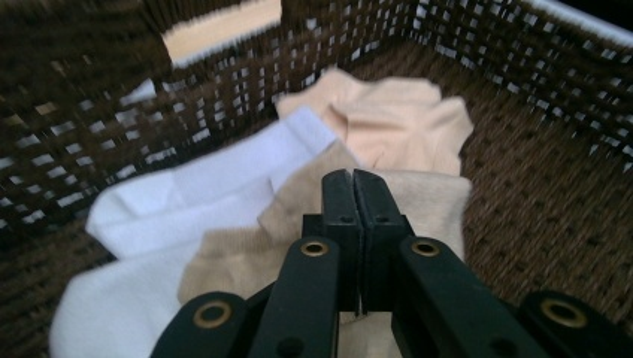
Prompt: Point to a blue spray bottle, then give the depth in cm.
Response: Not in the image.

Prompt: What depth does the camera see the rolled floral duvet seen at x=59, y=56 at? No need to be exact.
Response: No rolled floral duvet in view.

